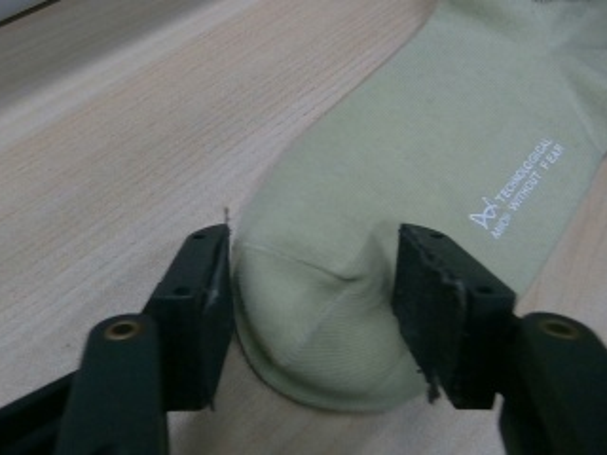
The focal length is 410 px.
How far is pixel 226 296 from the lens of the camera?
0.087 metres

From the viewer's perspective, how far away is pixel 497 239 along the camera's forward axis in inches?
5.06

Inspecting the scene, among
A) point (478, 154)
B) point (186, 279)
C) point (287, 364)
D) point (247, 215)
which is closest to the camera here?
point (186, 279)

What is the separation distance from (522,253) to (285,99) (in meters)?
0.090

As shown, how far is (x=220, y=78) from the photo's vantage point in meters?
0.139

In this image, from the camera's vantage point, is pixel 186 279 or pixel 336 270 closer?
pixel 186 279

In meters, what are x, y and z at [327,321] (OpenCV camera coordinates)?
(0.005, 0.021, 0.094)

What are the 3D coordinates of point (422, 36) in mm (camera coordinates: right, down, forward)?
(45, -73, 159)

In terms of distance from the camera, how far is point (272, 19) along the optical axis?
0.504 ft

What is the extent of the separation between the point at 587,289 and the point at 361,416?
0.261 ft

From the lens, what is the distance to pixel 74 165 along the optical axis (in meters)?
0.119

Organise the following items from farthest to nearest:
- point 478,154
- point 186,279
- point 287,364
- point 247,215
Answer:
1. point 478,154
2. point 247,215
3. point 287,364
4. point 186,279

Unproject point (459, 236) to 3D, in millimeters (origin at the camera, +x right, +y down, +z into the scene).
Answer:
(43, 2, 116)

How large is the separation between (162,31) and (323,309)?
116mm

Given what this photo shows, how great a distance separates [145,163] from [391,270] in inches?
3.08

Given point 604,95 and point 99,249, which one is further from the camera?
point 604,95

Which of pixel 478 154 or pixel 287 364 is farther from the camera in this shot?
pixel 478 154

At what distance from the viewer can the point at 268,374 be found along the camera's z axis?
10.1 cm

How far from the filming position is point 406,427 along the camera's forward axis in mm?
105

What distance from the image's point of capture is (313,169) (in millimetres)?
128

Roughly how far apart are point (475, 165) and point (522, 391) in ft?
0.296

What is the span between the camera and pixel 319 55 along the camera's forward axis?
0.491ft

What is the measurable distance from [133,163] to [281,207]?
47mm
